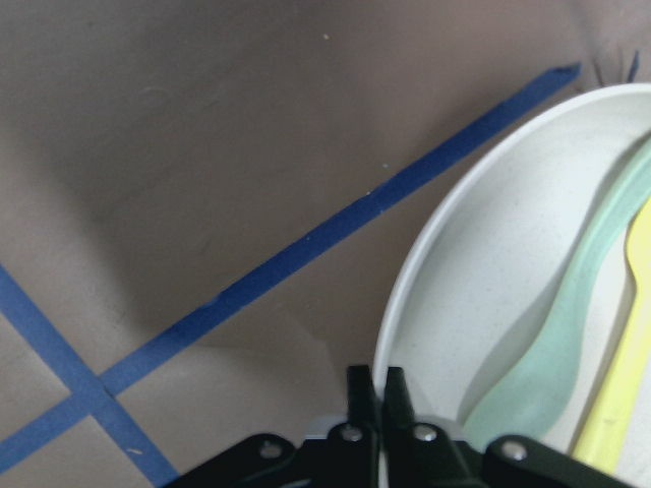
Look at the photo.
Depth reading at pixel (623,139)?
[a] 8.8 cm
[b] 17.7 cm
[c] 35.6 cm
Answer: [b]
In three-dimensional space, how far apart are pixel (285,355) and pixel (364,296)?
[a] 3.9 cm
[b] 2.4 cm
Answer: [a]
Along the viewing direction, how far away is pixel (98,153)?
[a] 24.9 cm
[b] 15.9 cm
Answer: [b]
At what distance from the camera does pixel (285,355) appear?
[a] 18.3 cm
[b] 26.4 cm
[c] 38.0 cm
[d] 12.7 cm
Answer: [a]
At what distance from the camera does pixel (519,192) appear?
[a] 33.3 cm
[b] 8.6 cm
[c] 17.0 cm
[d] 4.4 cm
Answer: [c]
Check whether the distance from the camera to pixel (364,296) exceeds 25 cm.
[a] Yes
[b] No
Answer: [b]
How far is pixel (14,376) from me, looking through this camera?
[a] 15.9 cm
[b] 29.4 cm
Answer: [a]
